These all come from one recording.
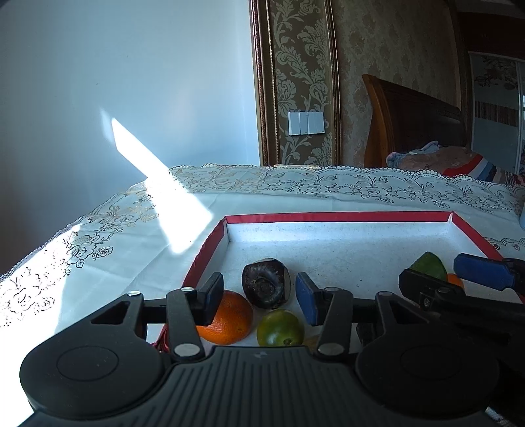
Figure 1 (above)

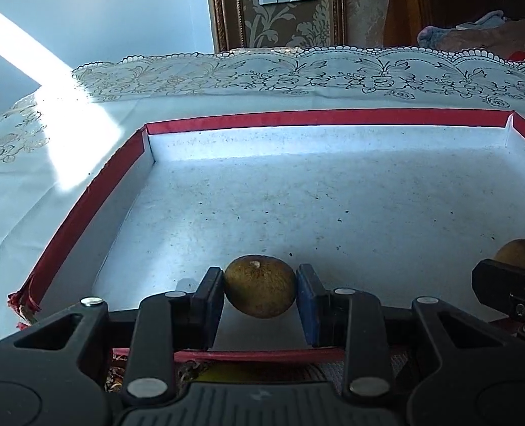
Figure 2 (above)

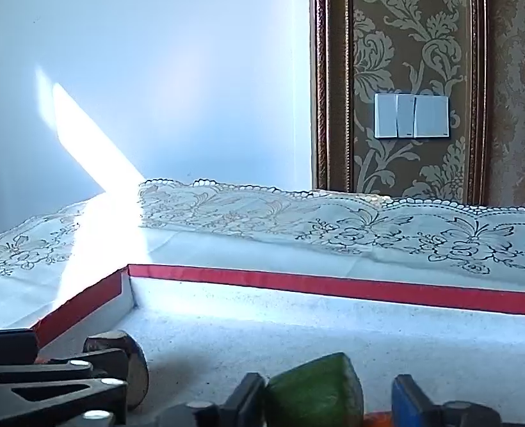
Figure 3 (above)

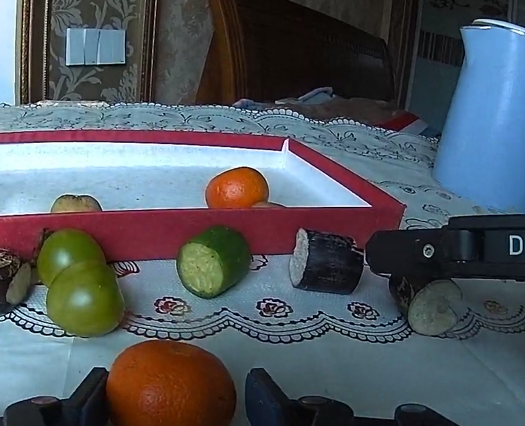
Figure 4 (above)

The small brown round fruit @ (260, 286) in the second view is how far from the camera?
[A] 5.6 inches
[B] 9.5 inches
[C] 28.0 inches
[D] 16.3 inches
A
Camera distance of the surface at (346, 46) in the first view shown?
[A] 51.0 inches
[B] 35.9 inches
B
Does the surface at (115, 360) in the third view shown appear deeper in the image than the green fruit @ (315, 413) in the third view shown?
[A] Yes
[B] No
A
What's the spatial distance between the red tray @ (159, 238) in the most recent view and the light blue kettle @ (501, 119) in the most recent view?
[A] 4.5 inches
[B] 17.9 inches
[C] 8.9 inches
B
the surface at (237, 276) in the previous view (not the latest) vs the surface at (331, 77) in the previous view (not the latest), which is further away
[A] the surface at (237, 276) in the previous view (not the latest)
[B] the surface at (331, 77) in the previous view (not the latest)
B
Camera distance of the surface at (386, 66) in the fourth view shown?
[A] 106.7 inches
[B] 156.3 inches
A
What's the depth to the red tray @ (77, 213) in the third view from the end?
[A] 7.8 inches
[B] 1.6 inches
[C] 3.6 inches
A
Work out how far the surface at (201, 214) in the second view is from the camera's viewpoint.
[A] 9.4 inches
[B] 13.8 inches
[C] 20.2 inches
A
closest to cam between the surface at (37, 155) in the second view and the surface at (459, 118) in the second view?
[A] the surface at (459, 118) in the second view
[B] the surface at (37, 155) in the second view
A
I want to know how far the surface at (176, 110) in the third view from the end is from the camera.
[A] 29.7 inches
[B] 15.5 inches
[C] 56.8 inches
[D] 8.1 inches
B
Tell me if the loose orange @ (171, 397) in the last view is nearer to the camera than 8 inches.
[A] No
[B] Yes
B
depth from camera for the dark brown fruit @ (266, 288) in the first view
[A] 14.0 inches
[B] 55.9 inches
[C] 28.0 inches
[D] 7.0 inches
D
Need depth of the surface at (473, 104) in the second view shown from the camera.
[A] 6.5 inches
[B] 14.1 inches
B
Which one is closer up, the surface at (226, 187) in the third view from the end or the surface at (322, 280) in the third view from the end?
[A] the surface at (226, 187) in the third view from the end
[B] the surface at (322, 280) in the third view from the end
B
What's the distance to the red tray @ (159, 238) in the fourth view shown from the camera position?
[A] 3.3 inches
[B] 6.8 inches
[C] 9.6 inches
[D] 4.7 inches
C
